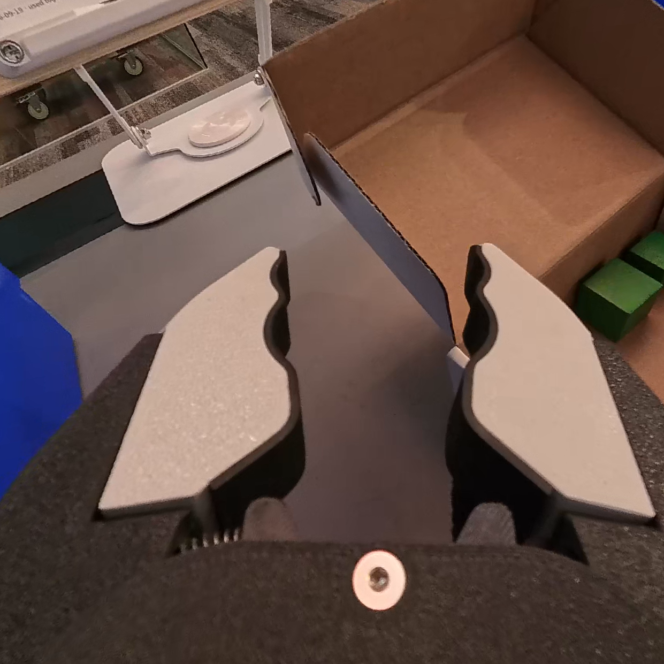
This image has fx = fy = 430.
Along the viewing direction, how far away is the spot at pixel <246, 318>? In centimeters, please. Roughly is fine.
roughly 10 cm
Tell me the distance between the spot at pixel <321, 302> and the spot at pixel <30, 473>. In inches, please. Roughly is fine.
roughly 8 in
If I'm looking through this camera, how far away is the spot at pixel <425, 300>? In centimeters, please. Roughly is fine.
roughly 17 cm
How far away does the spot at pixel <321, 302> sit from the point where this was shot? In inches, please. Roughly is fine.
roughly 11 in
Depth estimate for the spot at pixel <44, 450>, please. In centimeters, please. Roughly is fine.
roughly 8 cm
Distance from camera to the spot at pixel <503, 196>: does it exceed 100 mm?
yes
